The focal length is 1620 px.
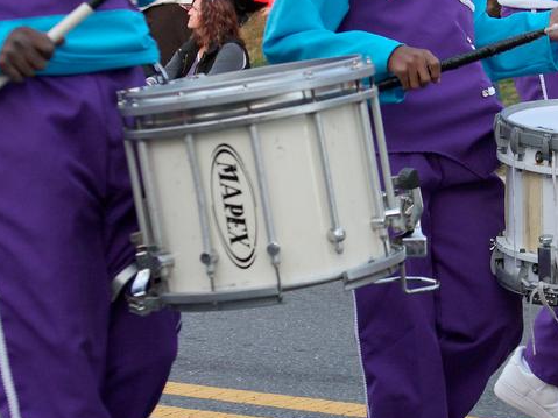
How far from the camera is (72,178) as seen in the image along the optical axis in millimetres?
3323

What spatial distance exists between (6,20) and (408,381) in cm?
135

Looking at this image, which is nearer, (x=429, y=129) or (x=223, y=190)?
(x=223, y=190)

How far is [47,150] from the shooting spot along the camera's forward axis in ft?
10.8

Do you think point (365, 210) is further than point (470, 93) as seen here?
No

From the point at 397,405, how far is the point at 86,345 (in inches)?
36.4

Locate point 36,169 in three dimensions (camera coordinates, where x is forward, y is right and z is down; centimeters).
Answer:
(330, -49, -8)

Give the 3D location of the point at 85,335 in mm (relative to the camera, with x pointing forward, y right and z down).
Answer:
(3373, -397, 261)

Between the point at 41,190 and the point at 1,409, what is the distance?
0.46 m

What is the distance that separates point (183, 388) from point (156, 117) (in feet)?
8.97

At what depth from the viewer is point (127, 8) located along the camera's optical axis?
3.45m

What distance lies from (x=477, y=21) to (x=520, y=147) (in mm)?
509

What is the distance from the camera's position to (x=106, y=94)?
3.38 m

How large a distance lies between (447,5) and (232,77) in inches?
37.5

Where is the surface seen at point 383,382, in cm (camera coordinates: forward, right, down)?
(397, 26, 43)

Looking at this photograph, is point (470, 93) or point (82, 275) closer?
point (82, 275)

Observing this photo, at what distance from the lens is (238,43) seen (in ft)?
28.6

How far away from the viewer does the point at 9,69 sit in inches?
126

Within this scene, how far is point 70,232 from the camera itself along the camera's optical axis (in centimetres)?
334

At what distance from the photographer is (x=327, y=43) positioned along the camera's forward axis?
3777mm

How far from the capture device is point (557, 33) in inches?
154
